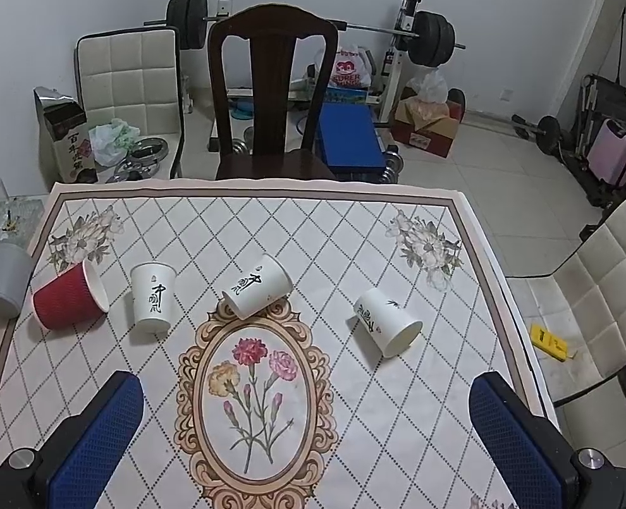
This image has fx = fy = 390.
Of the spot at [267, 296] and the spot at [409, 110], the lower depth value goes to the spot at [267, 296].
The range from the camera to the spot at [31, 432] is 1.3 feet.
As far as I can tell, the spot at [417, 143] is 7.3 feet from the camera.
Between the spot at [561, 38] and the spot at [164, 57], the nearer to the camera turns out to be the spot at [164, 57].
